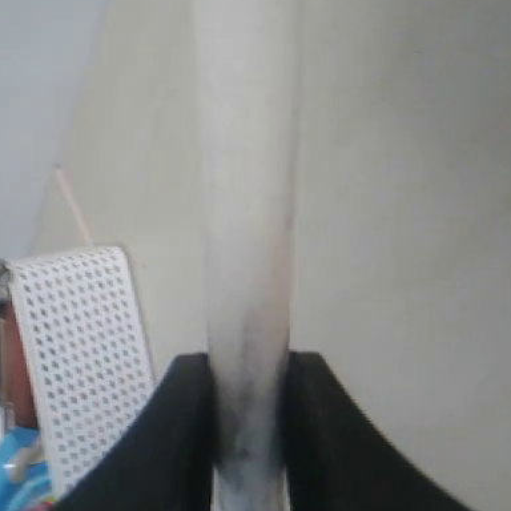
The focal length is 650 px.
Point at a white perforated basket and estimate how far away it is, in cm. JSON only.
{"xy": [73, 297], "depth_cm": 48.1}
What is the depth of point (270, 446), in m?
0.108
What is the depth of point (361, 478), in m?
0.077
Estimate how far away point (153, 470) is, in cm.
7.9
